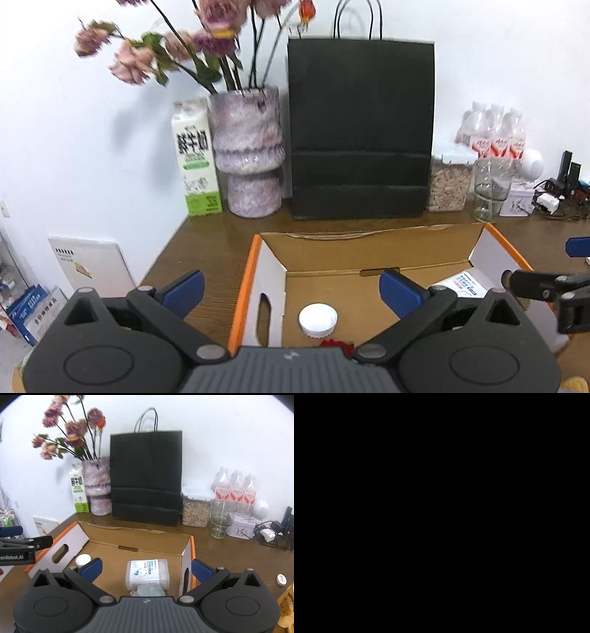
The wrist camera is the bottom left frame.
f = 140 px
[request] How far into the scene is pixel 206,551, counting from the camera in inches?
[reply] 14.6 inches
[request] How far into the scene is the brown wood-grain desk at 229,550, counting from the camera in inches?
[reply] 14.3 inches
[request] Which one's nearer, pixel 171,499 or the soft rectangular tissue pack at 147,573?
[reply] the soft rectangular tissue pack at 147,573
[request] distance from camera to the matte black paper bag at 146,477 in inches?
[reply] 17.1 inches
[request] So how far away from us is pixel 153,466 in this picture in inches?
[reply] 16.1 inches
